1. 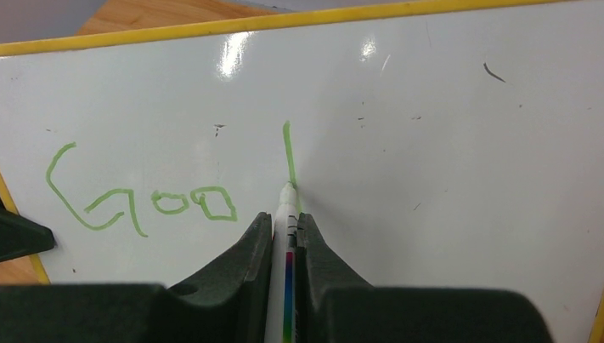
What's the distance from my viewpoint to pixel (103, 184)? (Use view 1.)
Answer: I'd estimate 20.5 cm.
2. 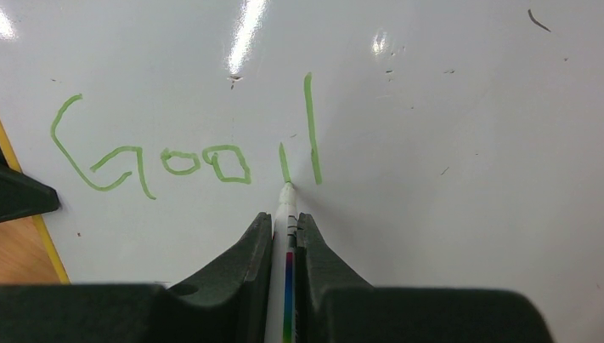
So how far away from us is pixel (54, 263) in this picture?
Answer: 23.2 cm or so.
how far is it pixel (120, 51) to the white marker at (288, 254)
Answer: They're about 12.7 cm apart.
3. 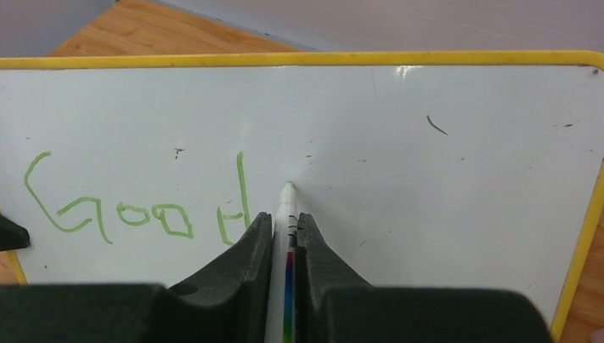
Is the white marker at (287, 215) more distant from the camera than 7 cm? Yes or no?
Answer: Yes
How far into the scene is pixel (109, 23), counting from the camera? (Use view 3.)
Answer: 65.0 cm, roughly.
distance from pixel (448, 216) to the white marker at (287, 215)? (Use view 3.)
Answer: 9.4 cm
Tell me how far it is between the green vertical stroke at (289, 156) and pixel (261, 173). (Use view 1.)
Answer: ~1.8 cm
